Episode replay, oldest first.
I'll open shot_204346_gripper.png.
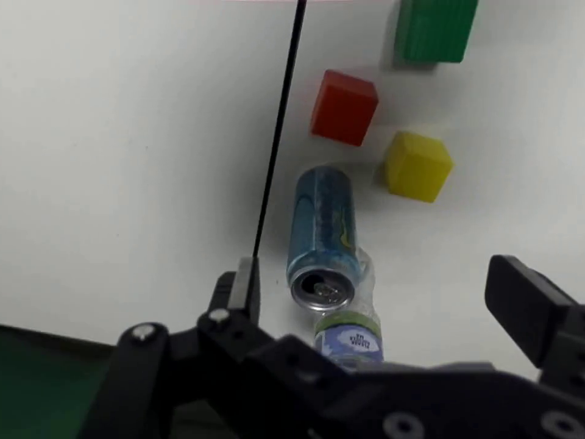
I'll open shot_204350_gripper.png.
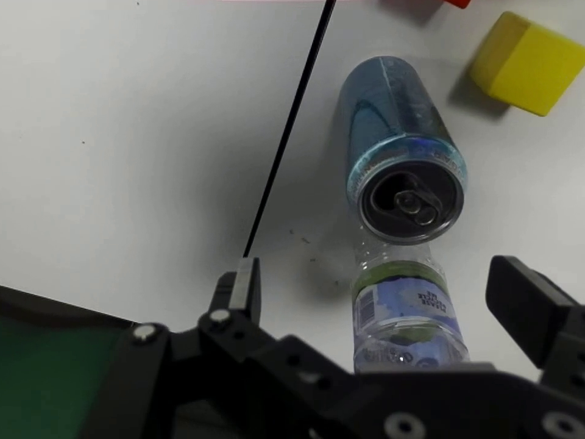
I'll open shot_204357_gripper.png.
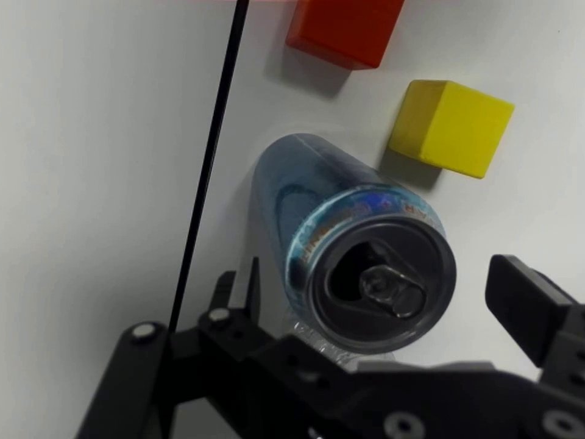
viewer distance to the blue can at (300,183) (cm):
19
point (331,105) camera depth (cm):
29
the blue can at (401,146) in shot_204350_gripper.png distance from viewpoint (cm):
21
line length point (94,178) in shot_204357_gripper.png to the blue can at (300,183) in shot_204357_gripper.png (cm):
16
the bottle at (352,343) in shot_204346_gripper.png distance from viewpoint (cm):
40
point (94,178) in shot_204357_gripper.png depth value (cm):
28
